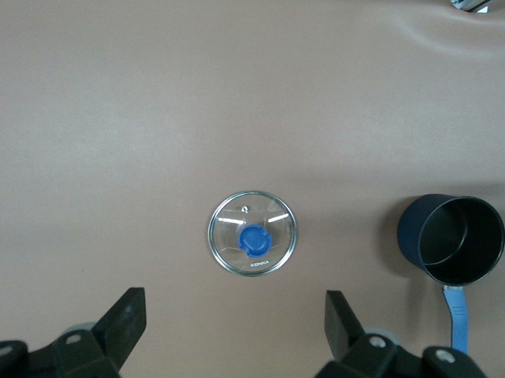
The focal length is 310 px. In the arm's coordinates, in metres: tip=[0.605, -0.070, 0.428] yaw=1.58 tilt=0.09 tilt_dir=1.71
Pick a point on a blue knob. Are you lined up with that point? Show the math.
Blue knob: at (255, 239)
Where the gripper would land: (230, 207)
Gap right in the image ~ 0.044 m
Gap up in the image ~ -0.052 m
Image right, in the arm's axes = (cos(yaw), sin(yaw)) = (cos(1.58), sin(1.58)) = (-0.009, 1.000)
Image up, in the arm's axes = (-sin(yaw), cos(yaw)) = (-1.000, -0.009)
Move = gap right * image right + gap up * image up = 0.044 * (-0.009, 1.000) + (-0.052) * (-1.000, -0.009) = (0.052, 0.044) m
New position = tip + move = (0.605, -0.070) + (0.052, 0.044) = (0.657, -0.026) m
Length of the move = sqrt(0.052**2 + 0.044**2) = 0.068 m
Lined up (within 0.02 m)? 0.068 >= 0.02, so no
